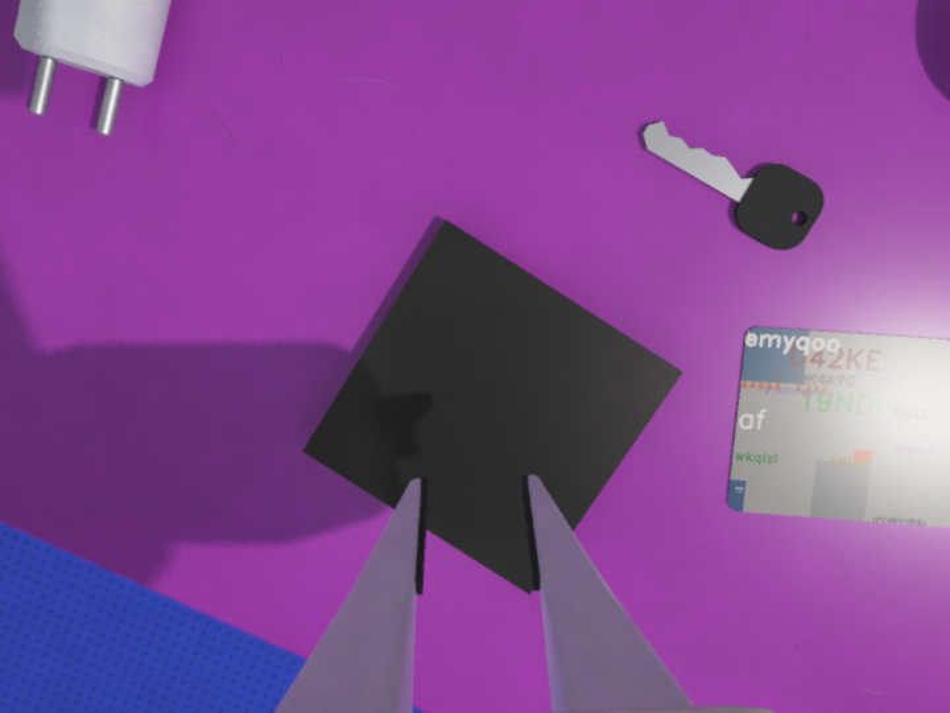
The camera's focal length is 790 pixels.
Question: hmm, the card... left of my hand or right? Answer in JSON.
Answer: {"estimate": "right"}

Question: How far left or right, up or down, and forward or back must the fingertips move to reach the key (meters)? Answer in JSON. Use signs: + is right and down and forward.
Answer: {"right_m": 0.077, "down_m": -0.047, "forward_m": 0.065}

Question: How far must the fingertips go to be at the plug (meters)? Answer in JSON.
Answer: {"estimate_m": 0.145}

